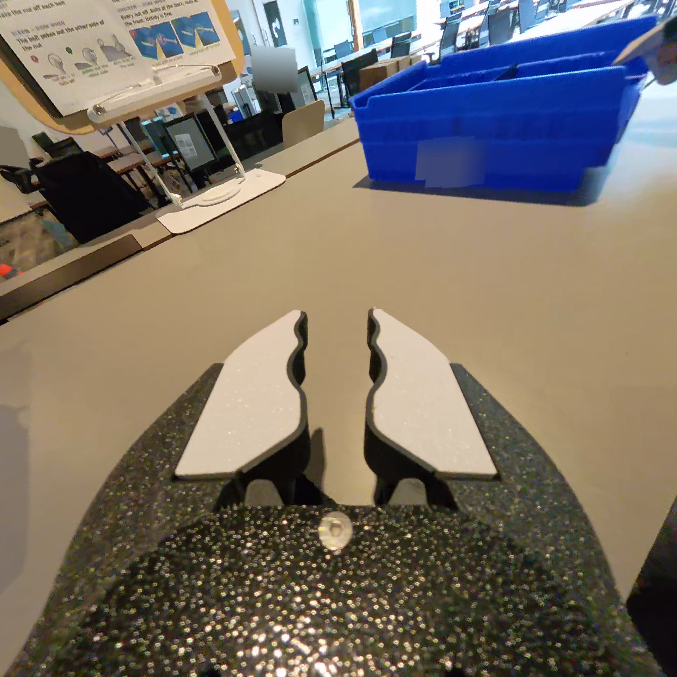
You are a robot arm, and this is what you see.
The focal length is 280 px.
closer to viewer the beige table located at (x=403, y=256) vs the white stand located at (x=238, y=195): the beige table
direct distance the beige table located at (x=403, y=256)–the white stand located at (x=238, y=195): 0.371 m
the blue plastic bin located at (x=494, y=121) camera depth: 0.294 m
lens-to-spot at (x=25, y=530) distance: 0.183 m
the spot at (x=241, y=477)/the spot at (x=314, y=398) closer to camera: the spot at (x=241, y=477)
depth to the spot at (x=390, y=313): 0.243 m
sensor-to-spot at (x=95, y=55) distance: 0.396 m
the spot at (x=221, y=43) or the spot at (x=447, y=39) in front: the spot at (x=221, y=43)
